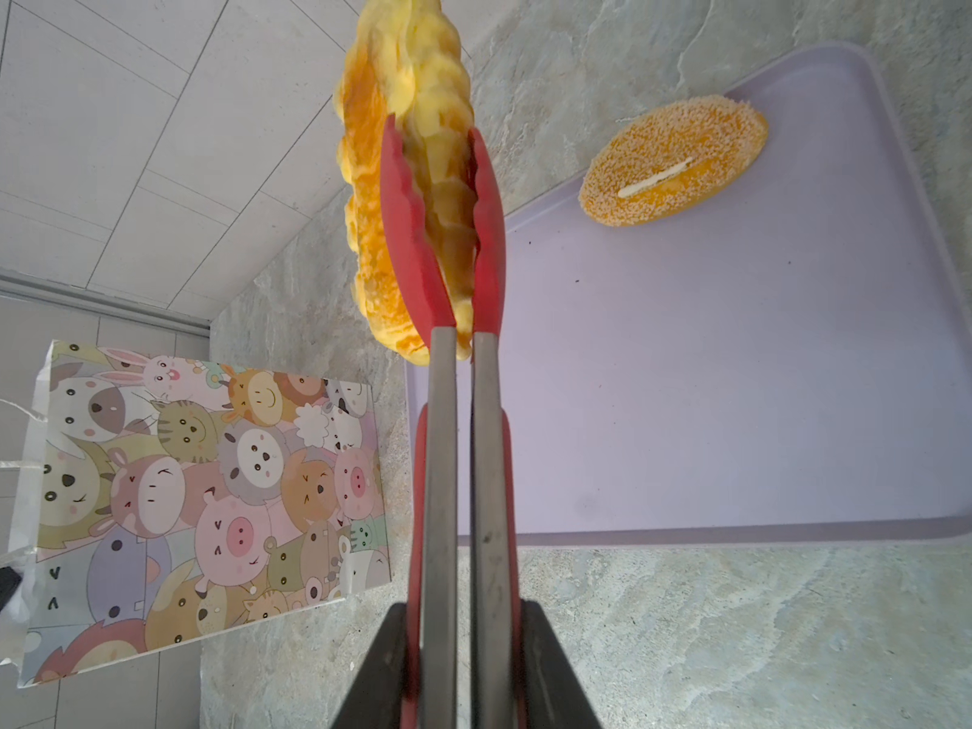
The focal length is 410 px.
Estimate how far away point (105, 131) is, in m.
0.491
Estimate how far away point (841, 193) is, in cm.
23.4
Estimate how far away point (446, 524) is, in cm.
9.0
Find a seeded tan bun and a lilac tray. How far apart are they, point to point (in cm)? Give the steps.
Seeded tan bun: at (678, 155), depth ≈ 24.8 cm
Lilac tray: at (751, 388), depth ≈ 24.9 cm
Offset across the image ≈ 14.0 cm
Depth offset = 24.9 - 24.8 = 0.1 cm
Straight-line distance = √(offset across the image² + depth offset²) = √(14.0² + 0.1²) = 14.0 cm
